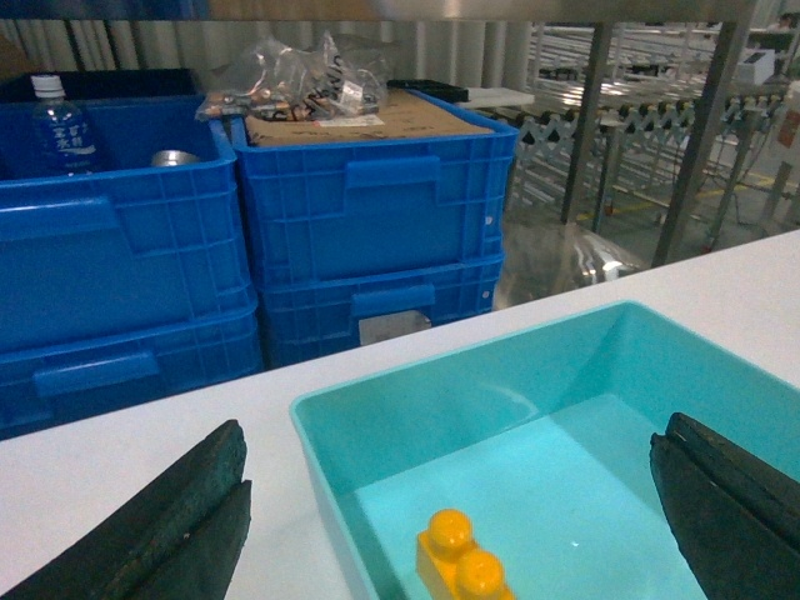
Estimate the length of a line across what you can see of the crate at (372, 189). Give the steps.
Real size: about 30.6 cm
Opposite edges: (247, 205), (506, 172)
Size in the image = sqrt((506 - 247)^2 + (205 - 172)^2) = 261 px
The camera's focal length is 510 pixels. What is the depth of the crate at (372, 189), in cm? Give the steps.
Distance from the camera = focal length * real size / size in the image = 510 * 30.6 / 261 = 59.8 cm
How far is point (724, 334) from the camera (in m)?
0.599
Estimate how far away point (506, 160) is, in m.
0.605
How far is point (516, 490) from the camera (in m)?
0.392
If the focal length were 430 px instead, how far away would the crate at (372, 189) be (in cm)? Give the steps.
Distance from the camera = focal length * real size / size in the image = 430 * 30.6 / 261 = 50.4 cm
